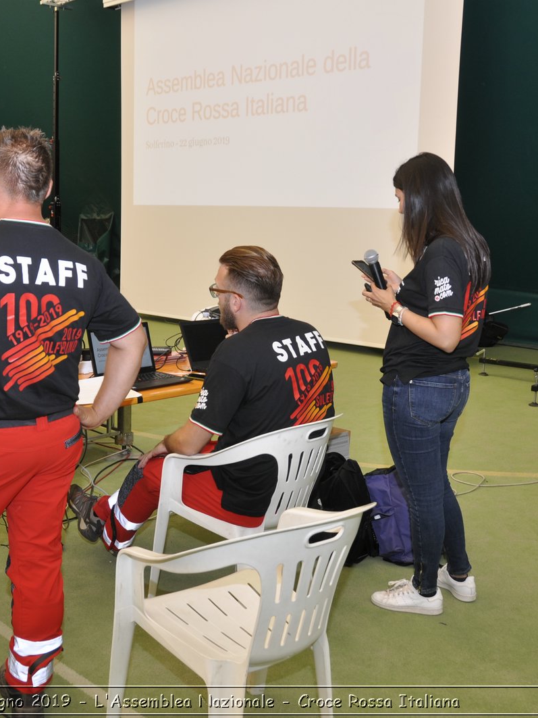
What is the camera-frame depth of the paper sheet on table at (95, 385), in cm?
296.7
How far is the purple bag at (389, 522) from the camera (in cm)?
297.3
